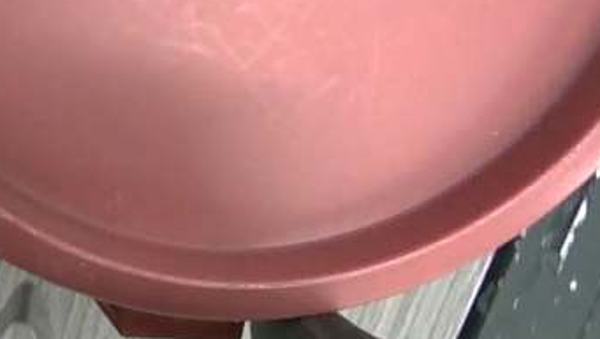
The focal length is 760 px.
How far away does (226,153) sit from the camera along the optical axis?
0.388ft

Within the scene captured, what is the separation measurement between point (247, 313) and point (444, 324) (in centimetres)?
15.6

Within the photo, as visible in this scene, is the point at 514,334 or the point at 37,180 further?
the point at 514,334

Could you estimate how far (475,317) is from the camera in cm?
26.7

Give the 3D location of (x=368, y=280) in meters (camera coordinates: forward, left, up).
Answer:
(0.123, -0.010, -0.017)

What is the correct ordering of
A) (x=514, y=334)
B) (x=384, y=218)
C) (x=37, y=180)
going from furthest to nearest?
(x=514, y=334)
(x=384, y=218)
(x=37, y=180)

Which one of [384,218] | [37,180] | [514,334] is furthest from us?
[514,334]

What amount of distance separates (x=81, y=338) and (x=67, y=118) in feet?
0.397

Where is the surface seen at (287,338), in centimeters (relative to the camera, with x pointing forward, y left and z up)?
(11.8, 0.2, -2.6)

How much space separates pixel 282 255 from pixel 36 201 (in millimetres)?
40

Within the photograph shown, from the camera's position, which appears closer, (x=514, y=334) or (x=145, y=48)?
(x=145, y=48)

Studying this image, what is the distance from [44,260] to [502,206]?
7.1 cm

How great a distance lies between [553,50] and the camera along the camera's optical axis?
0.133m

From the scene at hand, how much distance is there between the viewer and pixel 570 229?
0.271 metres

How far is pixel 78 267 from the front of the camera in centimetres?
10.5

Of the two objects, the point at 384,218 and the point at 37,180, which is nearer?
the point at 37,180

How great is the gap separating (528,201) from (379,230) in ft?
0.076

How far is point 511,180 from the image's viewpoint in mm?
130

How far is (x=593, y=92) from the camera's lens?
0.435ft

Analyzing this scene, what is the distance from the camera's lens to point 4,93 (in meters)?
0.104

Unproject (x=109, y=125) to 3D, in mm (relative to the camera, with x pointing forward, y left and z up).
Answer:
(112, 29, 7)

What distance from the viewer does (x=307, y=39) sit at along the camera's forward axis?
11.9 centimetres

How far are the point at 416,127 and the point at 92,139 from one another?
0.168 feet
